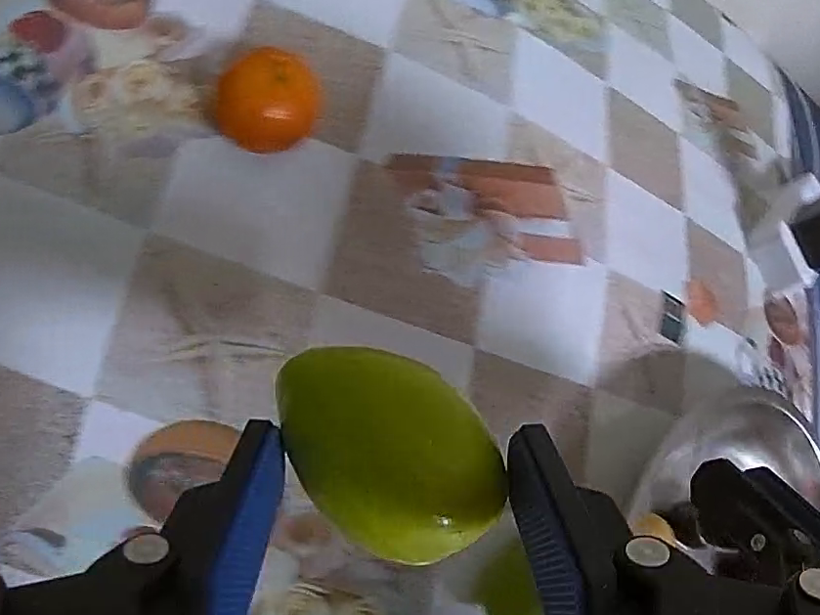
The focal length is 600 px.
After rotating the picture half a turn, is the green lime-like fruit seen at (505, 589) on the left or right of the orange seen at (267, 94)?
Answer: left
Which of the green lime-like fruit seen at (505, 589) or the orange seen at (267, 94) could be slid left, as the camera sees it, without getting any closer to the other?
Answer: the orange
